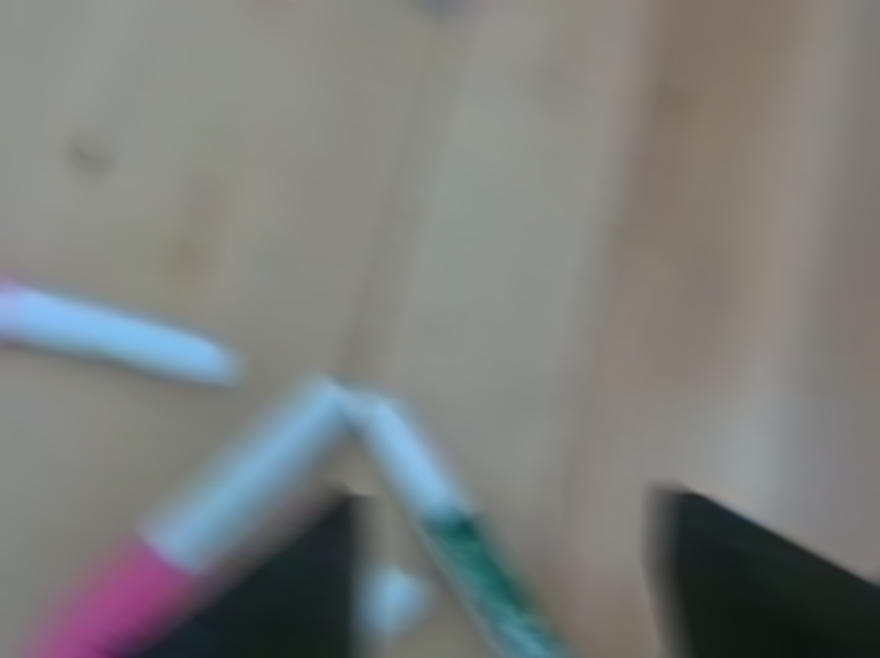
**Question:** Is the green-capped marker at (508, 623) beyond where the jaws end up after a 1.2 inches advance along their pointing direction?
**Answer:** yes

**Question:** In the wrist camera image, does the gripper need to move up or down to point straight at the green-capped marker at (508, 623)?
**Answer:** down

